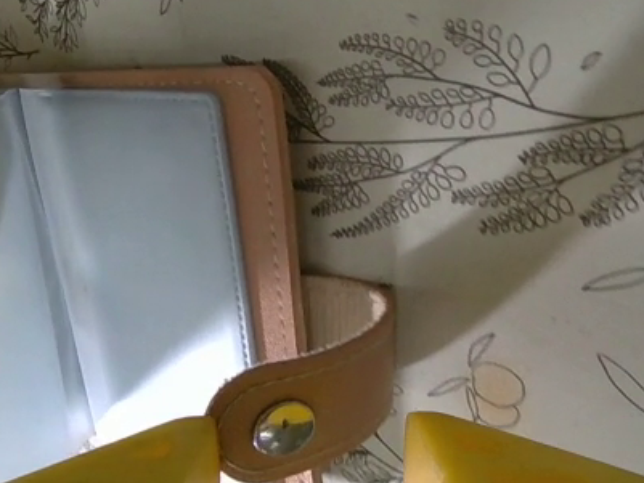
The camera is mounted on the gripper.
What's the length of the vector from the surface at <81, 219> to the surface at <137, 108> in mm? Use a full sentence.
The straight-line distance between the surface at <81, 219> and the surface at <137, 108> is 36 mm.
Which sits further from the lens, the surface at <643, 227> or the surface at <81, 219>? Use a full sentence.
When the surface at <81, 219> and the surface at <643, 227> are compared by camera distance, the farther is the surface at <81, 219>.
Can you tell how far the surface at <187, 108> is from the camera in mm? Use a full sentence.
The camera sees the surface at <187, 108> at a depth of 117 mm.
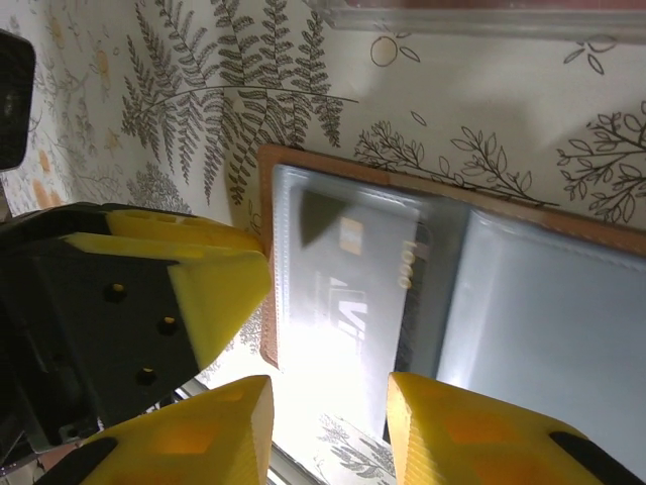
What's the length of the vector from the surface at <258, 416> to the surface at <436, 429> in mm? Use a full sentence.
The straight-line distance between the surface at <258, 416> and the surface at <436, 429> is 33 mm.
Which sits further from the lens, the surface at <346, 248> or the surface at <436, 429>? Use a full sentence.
When the surface at <436, 429> and the surface at <346, 248> are compared by camera distance, the farther is the surface at <346, 248>.
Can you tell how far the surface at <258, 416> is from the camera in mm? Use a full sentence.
The camera sees the surface at <258, 416> at a depth of 76 mm.
